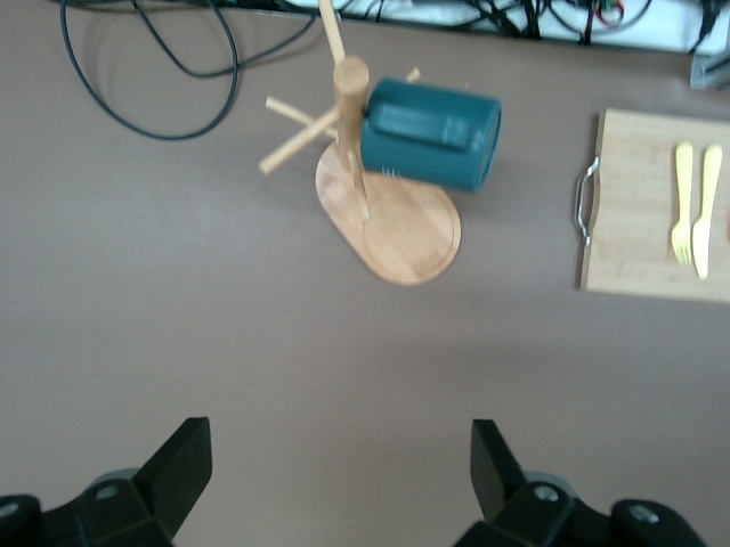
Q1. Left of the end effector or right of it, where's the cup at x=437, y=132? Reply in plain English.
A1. The answer is right.

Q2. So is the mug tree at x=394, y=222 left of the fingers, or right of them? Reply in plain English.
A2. Right.

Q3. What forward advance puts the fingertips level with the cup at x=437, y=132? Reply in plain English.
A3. 16.7 cm more.

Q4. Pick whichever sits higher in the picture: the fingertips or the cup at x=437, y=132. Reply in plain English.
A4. The cup at x=437, y=132 is higher in the picture.

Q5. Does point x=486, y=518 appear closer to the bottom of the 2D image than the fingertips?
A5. Yes.

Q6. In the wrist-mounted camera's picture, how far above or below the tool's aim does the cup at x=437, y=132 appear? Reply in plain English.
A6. Shift 15.3 cm up to line up.

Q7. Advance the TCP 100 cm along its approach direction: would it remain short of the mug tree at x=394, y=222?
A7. no

